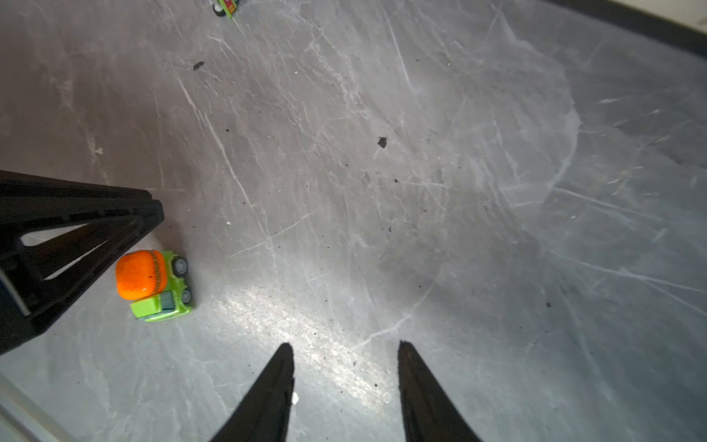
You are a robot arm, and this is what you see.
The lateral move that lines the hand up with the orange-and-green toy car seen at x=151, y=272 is 12.9 cm left.
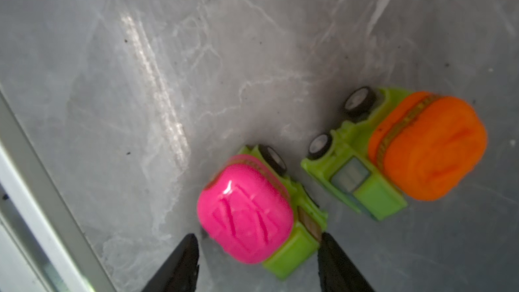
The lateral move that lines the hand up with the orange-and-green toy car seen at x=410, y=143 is 4.4 cm right.
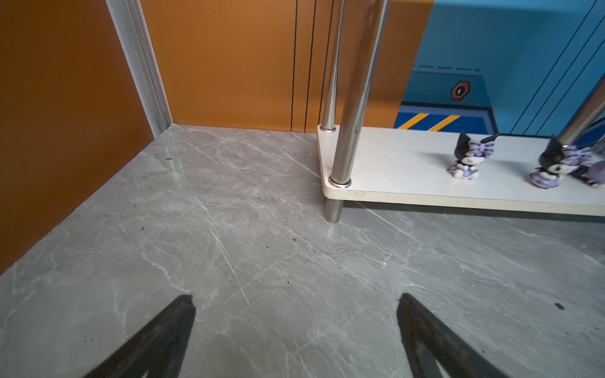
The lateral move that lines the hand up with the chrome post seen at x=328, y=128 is 6.9 cm right.
